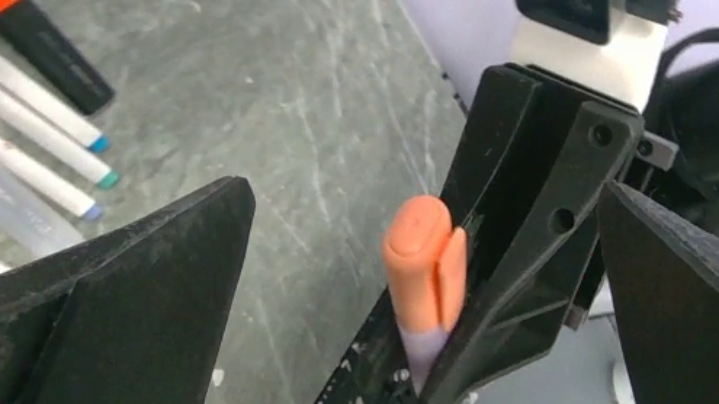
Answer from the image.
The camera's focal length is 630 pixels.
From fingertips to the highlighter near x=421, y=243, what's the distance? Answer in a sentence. From the fingertips, the distance to the highlighter near x=421, y=243 comes to 17 millimeters.
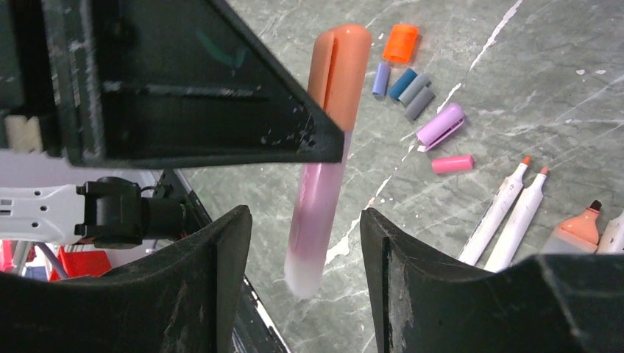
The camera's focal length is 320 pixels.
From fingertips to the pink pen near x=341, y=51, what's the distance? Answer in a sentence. From the fingertips, the distance to the pink pen near x=341, y=51 comes to 73 millimeters.
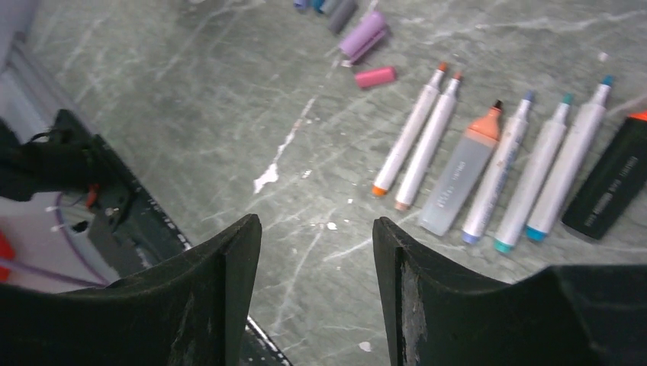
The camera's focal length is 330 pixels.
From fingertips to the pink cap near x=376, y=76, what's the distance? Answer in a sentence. From the fingertips, the distance to the pink cap near x=376, y=76 comes to 160 millimeters.
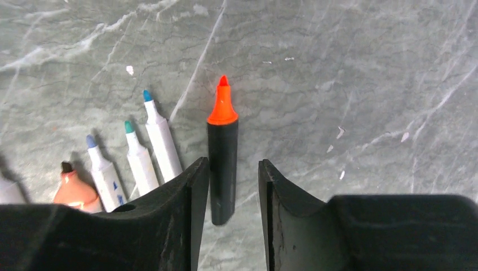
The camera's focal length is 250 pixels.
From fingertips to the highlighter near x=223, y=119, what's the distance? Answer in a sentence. From the fingertips, the distance to the highlighter near x=223, y=119 comes to 28 millimeters.
